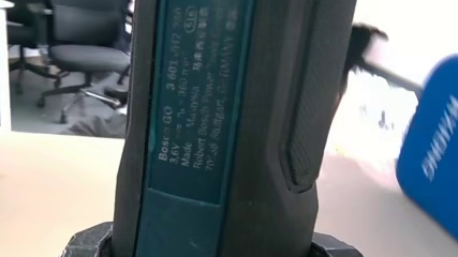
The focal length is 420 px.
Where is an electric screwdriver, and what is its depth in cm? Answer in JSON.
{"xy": [242, 17], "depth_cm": 5.7}
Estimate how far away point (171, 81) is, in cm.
6.1
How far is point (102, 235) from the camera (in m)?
0.081
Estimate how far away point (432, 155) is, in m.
0.523
